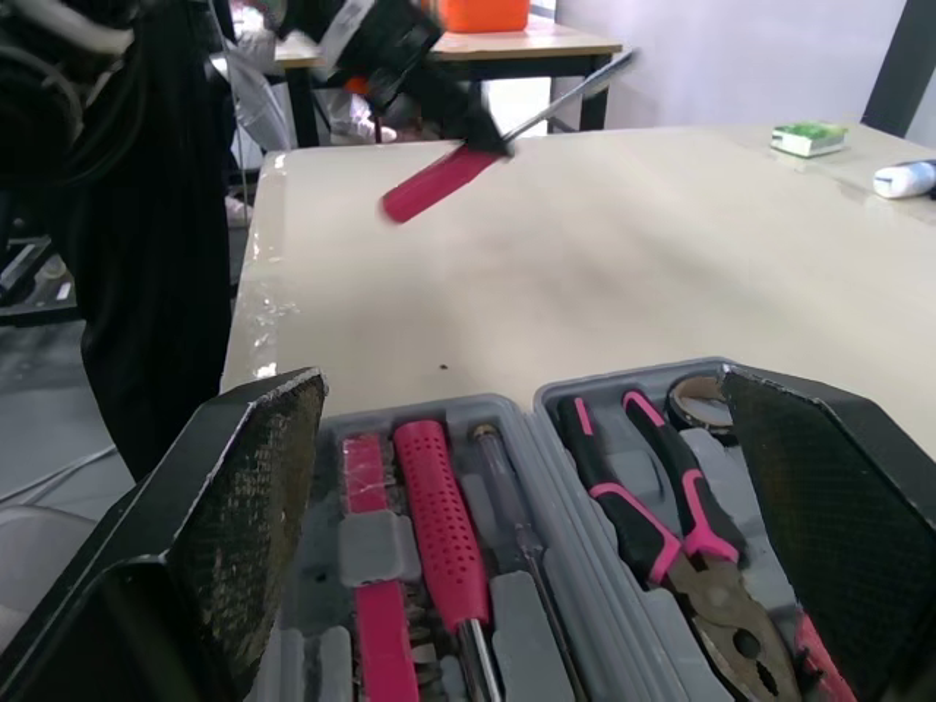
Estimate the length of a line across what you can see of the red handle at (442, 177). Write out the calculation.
True span ≈ 7.3 cm
Endpoints: (387, 213), (483, 152)
Span in the image = √((483 − 387)² + (213 − 152)²) = 114 px
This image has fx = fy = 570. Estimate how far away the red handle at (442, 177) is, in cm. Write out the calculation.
Depth = focal length × true span / span in the image = 570 × 7.3 / 114 = 36.5 cm
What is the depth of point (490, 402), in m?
0.273
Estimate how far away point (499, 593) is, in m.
0.201
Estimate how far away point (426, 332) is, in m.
0.362
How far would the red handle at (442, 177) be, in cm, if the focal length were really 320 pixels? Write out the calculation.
Depth = focal length × true span / span in the image = 320 × 7.3 / 114 = 20.5 cm
